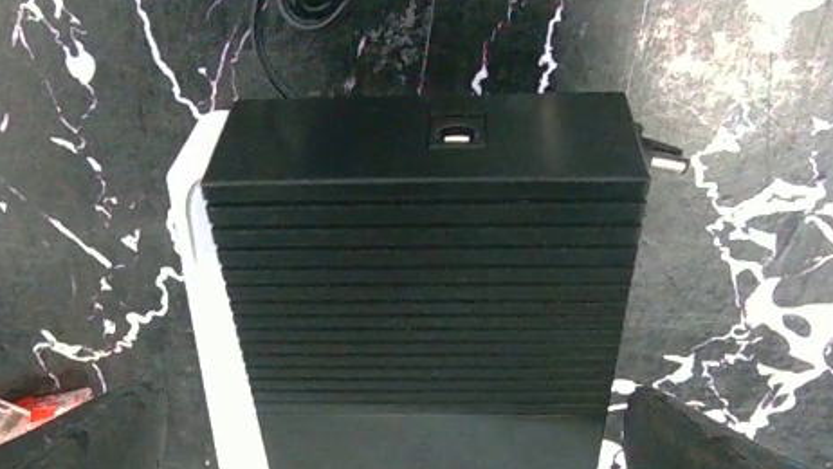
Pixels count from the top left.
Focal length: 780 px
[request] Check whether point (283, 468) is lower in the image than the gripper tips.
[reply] Yes.
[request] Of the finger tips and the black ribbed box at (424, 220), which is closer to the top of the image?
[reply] The black ribbed box at (424, 220).
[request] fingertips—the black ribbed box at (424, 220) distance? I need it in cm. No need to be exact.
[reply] Around 5 cm.
